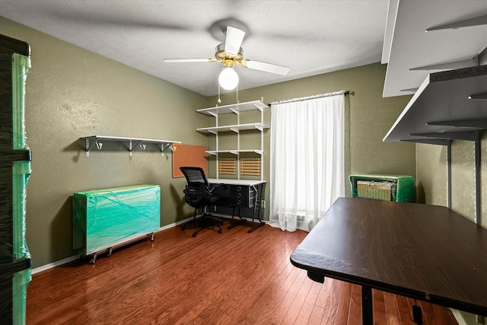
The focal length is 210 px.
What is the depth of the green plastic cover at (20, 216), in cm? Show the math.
Edges: (21, 161), (21, 257)
Actual size ≈ 32.8 cm
Apparent size = 257 - 161 = 96 px
Depth = focal length · actual size / apparent size = 210 · 32.8 / 96 = 71.7 cm
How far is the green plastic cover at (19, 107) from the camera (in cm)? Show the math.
Edges: (21, 54), (17, 149)
Actual size ≈ 32.4 cm
Apparent size = √((21 - 17)² + (149 - 54)²) = 95 px
Depth = focal length · actual size / apparent size = 210 · 32.4 / 95 = 71.6 cm
